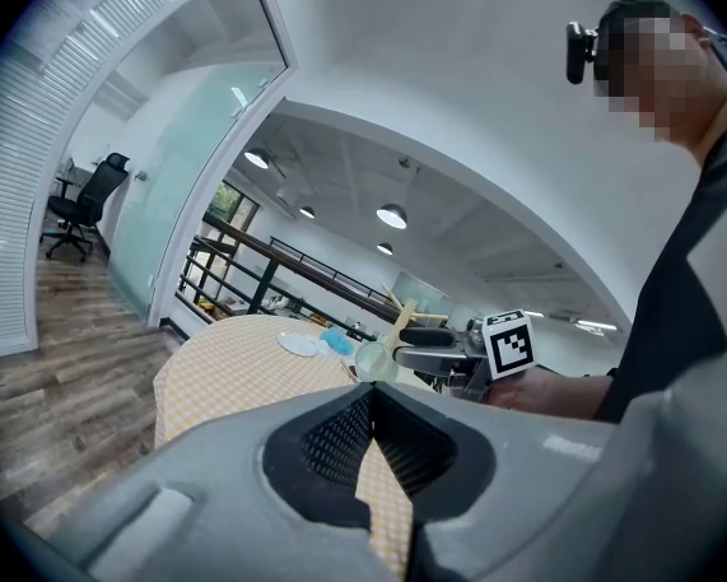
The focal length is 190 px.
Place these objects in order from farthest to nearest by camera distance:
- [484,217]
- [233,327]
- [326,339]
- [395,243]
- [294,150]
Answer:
[395,243]
[294,150]
[484,217]
[326,339]
[233,327]

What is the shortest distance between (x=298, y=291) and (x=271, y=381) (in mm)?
7368

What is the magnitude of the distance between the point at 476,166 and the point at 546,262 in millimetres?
4249

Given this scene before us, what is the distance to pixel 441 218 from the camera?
4491mm

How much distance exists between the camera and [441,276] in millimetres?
6301

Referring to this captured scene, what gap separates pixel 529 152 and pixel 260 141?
16.999ft

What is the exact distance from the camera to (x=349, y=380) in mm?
624

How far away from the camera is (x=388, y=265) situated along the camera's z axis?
666.9cm

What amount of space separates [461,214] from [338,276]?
4.451 meters

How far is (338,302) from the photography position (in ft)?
24.258

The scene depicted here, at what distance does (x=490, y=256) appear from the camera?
4.928 meters

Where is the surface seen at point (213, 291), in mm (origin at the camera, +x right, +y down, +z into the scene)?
(-5281, 11, 5866)

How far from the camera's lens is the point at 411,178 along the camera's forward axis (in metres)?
3.574

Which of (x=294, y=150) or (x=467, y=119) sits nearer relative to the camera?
(x=467, y=119)

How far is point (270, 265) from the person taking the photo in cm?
127.7

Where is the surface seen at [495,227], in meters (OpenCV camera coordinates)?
(2.911, -1.415, 3.587)

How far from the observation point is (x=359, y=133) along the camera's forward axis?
131.6 centimetres

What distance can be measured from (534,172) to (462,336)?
5.880 ft

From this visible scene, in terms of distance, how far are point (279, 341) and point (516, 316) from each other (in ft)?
2.159

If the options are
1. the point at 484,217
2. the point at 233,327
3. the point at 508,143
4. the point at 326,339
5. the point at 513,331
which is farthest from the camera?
the point at 484,217

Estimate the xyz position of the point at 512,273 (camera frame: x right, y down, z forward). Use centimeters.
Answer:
(453.4, -54.1, 491.8)

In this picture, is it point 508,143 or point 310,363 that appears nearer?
point 310,363

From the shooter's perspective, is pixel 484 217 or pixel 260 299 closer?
pixel 260 299
